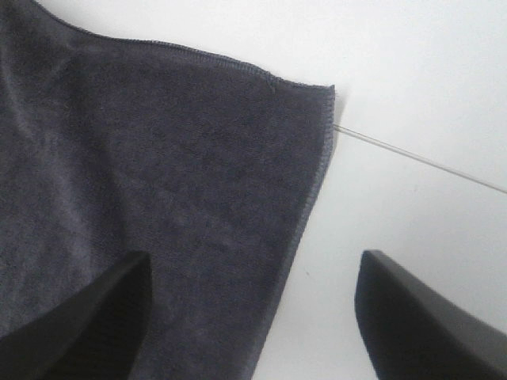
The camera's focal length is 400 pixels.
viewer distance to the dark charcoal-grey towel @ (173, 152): 24.9cm
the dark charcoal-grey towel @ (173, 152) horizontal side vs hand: left
